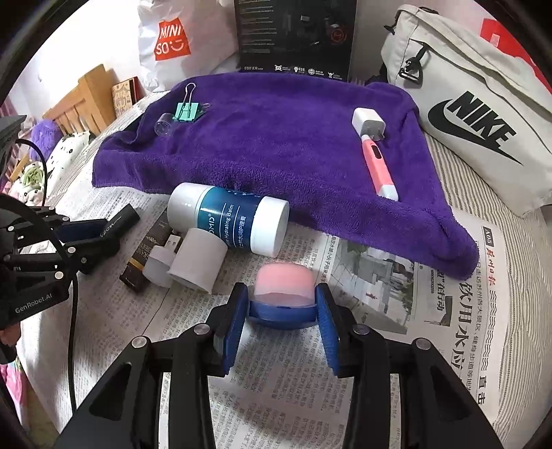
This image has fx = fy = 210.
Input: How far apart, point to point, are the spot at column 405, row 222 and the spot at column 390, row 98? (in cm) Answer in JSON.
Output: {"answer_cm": 20.1}
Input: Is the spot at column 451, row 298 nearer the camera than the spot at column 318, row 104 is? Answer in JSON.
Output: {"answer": true}
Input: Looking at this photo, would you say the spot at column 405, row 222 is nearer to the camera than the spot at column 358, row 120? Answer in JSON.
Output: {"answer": true}
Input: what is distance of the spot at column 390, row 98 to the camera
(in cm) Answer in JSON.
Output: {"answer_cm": 20.4}
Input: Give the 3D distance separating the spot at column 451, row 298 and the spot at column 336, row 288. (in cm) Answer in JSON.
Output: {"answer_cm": 9.3}
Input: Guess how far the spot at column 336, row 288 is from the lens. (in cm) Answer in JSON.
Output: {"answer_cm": 12.7}
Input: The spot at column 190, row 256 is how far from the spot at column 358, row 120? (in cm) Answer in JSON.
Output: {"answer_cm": 20.1}
